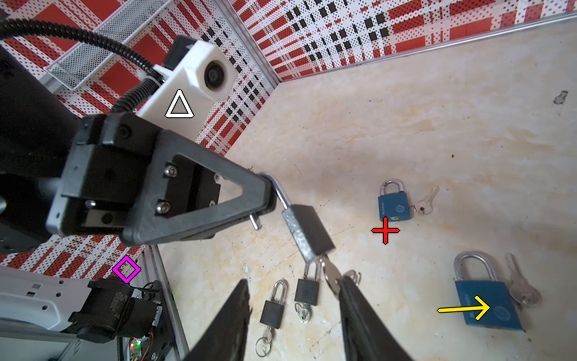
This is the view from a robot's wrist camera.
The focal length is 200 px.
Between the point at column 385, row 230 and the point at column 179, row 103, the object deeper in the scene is the point at column 385, row 230.
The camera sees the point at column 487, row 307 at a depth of 18 centimetres.
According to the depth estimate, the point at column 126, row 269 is 66 centimetres from the camera.
